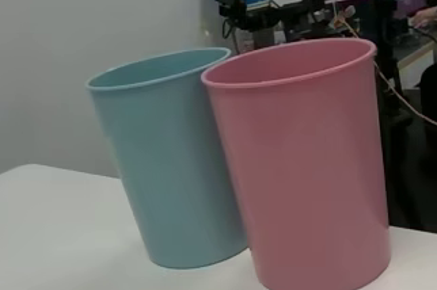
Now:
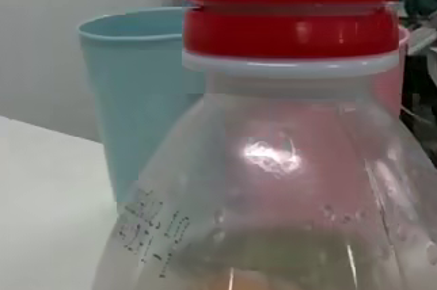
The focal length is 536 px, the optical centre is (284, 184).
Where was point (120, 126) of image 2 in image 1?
[131, 165]
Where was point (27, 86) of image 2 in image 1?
[85, 136]
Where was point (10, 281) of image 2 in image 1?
out of view
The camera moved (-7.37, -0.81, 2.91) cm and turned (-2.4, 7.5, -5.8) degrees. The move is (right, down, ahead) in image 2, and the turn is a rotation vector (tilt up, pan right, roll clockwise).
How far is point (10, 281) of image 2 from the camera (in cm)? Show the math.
Same point in image 1: out of view, so can't triangulate
Depth by eye ~ 52.0 cm
